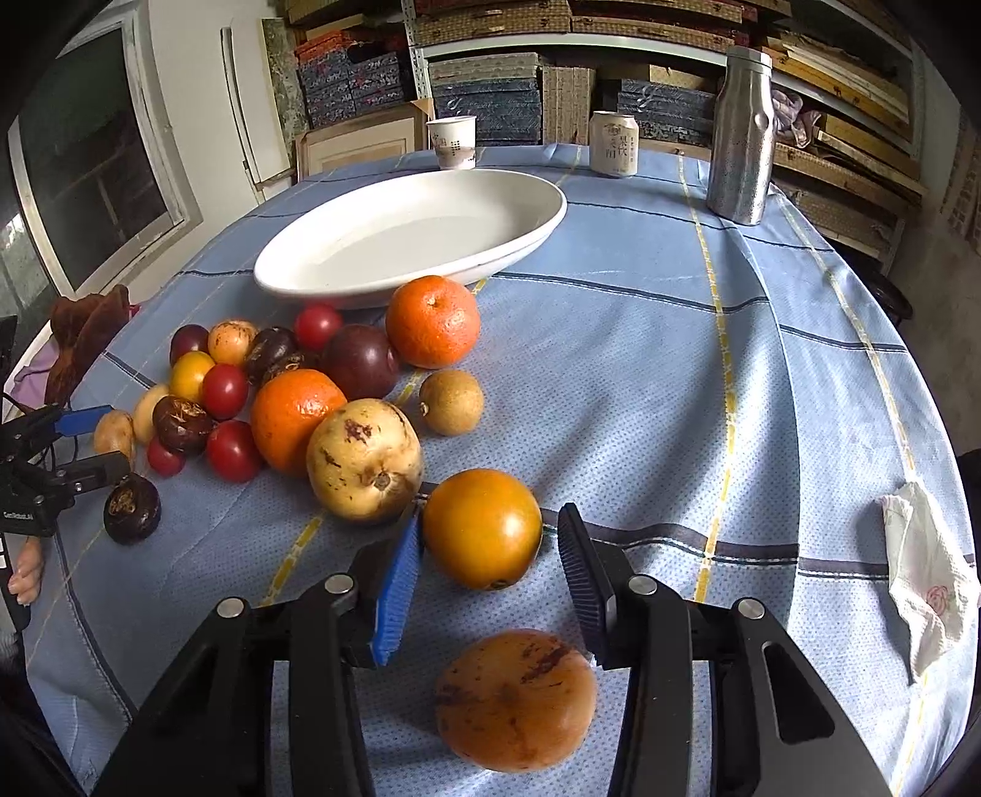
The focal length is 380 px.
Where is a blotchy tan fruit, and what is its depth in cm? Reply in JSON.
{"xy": [365, 460], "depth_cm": 11.4}
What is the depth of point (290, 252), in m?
0.28
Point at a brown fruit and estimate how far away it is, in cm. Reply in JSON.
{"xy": [515, 699], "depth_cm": 7.0}
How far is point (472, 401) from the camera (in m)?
0.15
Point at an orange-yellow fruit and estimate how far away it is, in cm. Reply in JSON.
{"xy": [482, 528], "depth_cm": 10.3}
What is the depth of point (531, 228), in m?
0.26
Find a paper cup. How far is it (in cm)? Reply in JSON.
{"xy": [451, 141], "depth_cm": 42.4}
